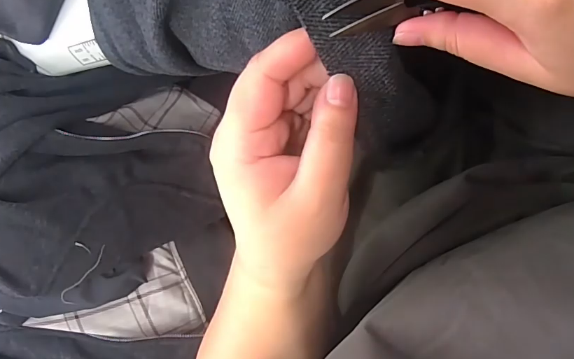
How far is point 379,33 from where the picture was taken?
166 mm

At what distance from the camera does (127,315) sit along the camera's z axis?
379 millimetres

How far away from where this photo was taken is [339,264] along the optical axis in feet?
1.379

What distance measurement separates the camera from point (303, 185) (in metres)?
0.180

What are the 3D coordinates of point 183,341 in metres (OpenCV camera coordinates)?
(-0.101, 0.149, 0.378)

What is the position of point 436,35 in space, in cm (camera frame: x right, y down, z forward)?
(5.6, -5.7, 15.5)

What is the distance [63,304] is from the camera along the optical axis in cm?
33.7

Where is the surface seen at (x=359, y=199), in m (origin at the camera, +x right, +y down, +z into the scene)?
(0.070, 0.019, 0.412)

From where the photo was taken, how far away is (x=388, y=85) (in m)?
0.177

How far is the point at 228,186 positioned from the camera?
18.8 cm

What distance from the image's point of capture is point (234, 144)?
0.179 m

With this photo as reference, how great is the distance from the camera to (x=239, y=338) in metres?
0.266

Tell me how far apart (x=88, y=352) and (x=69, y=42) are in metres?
0.286
